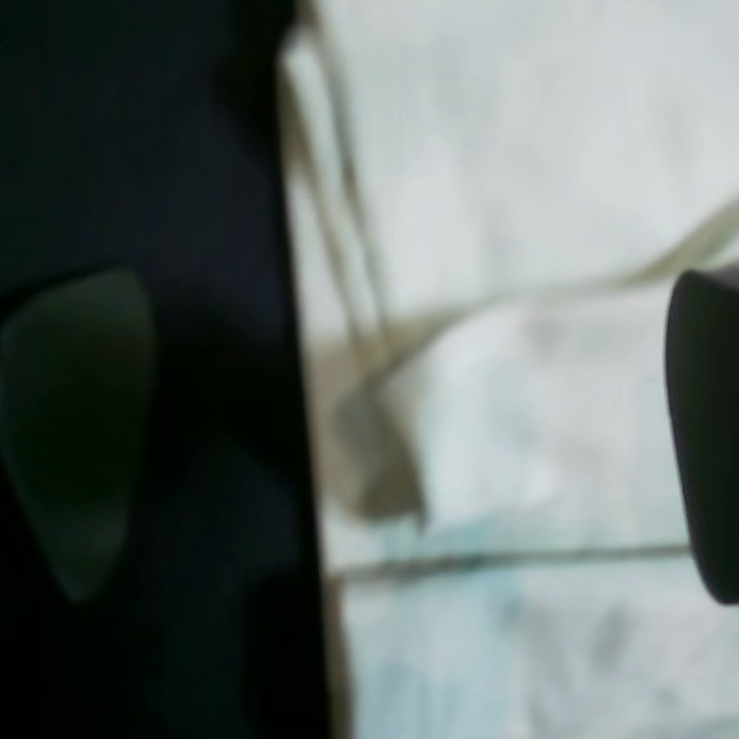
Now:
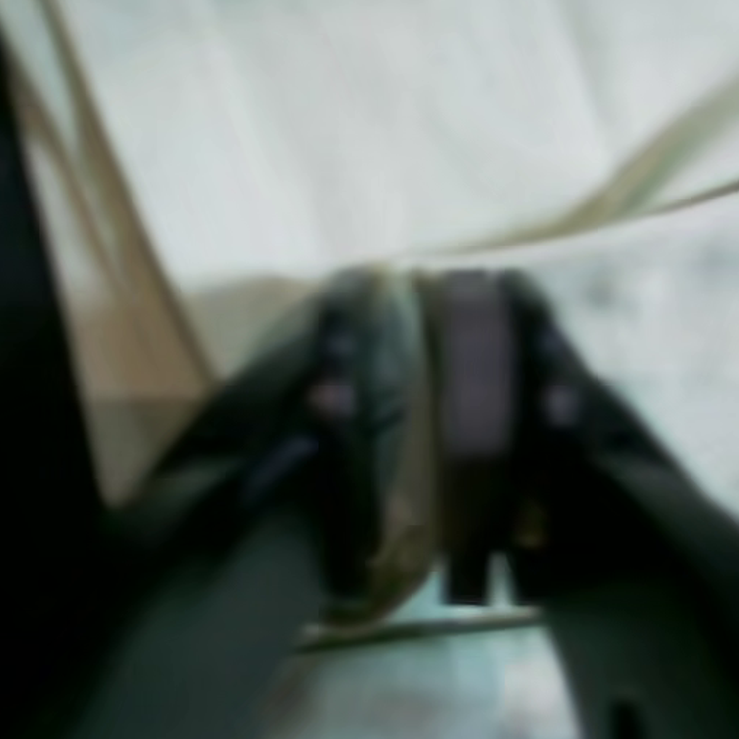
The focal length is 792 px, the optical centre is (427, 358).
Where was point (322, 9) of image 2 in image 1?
[502, 114]
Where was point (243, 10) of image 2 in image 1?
[450, 110]
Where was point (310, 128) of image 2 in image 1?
[488, 191]
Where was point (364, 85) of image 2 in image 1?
[526, 165]
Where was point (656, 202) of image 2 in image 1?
[715, 260]
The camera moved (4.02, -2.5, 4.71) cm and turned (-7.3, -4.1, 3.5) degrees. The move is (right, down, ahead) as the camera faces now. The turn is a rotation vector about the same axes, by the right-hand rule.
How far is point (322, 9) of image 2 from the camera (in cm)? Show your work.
In image 1: (502, 114)
Lens distortion: small
Corrected for the turn = (502, 114) rotated by (7.3, 4.1, -3.5) degrees = (546, -11)
Shift in x = 546 − 322 = 224 px
Pixels from centre = 546 − 427 = 119 px
Depth = (focal length × move right − pixels from centre × move ahead) / shift = (792 × 4.02 − 119 × 4.71) / 224 = (3183.84 − 560.49) / 224 = 2623.35 / 224 = 11.7 cm
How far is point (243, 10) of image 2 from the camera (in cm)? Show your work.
In image 1: (450, 110)
Lens distortion: small
Corrected for the turn = (450, 110) rotated by (7.3, 4.1, -3.5) degrees = (490, -10)
Shift in x = 490 − 243 = 247 px
Pixels from centre = 490 − 427 = 63 px
Depth = (focal length × move right − pixels from centre × move ahead) / shift = (792 × 4.02 − 63 × 4.71) / 247 = (3183.84 − 296.73) / 247 = 2887.11 / 247 = 11.7 cm
